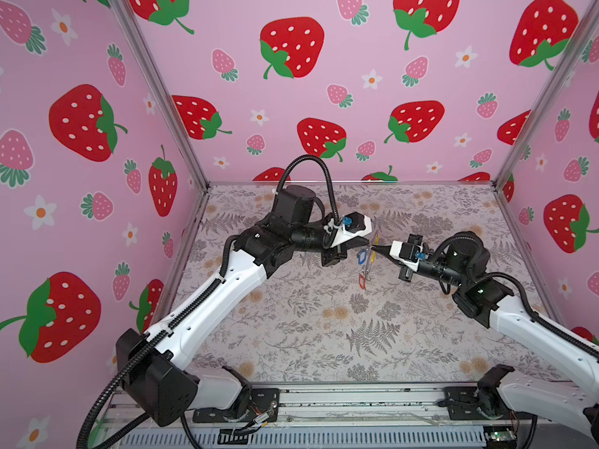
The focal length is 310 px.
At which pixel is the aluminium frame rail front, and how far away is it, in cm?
(431, 416), 75.1 cm
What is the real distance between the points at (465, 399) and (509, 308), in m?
0.36
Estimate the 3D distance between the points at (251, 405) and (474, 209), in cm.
96.0
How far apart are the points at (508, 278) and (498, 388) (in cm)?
23.4
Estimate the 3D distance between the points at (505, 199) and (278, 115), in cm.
94.4
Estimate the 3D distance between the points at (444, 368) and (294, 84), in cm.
91.5
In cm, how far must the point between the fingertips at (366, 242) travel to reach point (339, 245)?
9.7
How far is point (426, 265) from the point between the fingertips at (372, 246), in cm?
12.5
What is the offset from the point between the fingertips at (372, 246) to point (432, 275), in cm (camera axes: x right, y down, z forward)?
11.7, 5.4, -5.6
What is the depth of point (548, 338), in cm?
48.5
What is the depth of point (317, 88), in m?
0.97
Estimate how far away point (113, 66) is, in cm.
77.8
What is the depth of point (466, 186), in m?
1.24
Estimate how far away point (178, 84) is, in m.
0.97
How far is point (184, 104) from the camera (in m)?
1.02
